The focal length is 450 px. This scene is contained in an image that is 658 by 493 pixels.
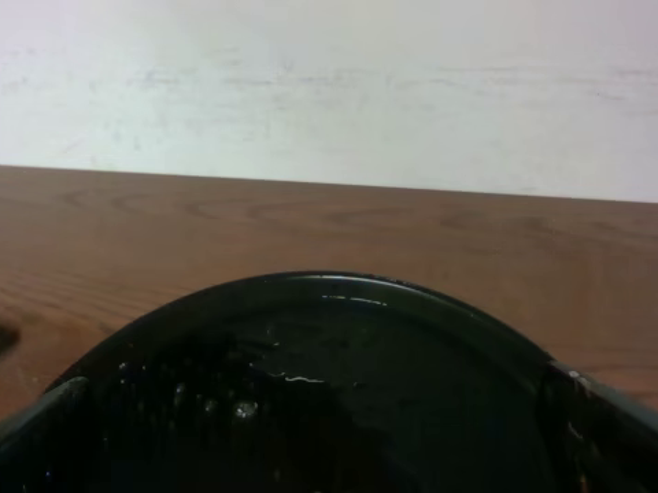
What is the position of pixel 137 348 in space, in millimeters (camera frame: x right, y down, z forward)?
(-147, 79, 334)

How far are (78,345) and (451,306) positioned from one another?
30.7cm

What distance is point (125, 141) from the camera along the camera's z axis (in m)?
0.677

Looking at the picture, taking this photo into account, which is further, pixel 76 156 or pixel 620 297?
pixel 76 156

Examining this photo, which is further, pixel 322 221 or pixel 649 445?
pixel 322 221

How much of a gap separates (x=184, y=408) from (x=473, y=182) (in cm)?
46.9

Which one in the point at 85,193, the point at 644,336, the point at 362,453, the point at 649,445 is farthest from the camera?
the point at 85,193

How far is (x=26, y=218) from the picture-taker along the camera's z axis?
56.3 cm

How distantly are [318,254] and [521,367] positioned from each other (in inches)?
9.02

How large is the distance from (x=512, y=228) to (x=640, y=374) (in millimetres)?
225

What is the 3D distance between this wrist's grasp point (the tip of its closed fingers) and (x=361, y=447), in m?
0.199

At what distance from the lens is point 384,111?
579mm

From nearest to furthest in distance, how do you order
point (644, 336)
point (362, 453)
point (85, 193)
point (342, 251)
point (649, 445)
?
point (649, 445), point (362, 453), point (644, 336), point (342, 251), point (85, 193)

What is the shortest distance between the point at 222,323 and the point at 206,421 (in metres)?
0.094

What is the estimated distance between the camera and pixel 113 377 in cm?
31.3

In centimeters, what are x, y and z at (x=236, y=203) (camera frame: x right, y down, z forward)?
(-12.4, -5.8, 59.0)

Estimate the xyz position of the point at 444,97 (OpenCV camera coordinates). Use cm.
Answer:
(14.3, -18.5, 55.8)

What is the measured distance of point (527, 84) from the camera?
534 millimetres

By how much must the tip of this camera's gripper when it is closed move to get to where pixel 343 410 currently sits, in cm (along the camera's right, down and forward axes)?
(1.5, 7.4, 20.1)

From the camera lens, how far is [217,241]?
502mm

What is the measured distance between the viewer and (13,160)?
2.434 feet

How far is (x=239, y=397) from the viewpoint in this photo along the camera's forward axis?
30.2 centimetres

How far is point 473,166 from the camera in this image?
23.40 inches

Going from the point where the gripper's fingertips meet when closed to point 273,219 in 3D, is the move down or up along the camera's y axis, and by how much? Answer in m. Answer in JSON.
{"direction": "up", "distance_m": 0.067}

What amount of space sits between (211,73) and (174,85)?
62 millimetres

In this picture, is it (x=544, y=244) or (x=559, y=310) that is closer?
(x=559, y=310)

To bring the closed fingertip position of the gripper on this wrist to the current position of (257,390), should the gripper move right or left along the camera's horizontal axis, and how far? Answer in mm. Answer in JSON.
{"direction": "left", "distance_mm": 45}
